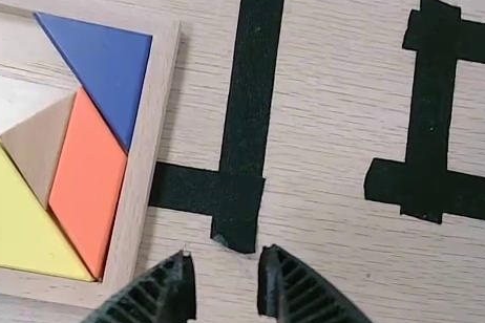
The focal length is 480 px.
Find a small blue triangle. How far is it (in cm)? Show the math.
Pixel: (107, 58)
Edges: (81, 82), (151, 35)
Apparent size = √((151 - 81)² + (82 - 35)²) = 84 px
Physical size ≈ 3.4 cm
Distance = focal length × physical size / apparent size = 480 × 3.4 / 84 = 19.4 cm
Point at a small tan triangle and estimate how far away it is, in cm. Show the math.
Pixel: (33, 142)
Edges: (0, 135), (60, 150)
Apparent size = √((60 - 0)² + (150 - 135)²) = 62 px
Physical size ≈ 2.3 cm
Distance = focal length × physical size / apparent size = 480 × 2.3 / 62 = 17.8 cm
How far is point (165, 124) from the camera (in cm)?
20.0
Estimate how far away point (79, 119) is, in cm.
19.0
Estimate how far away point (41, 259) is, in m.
0.183
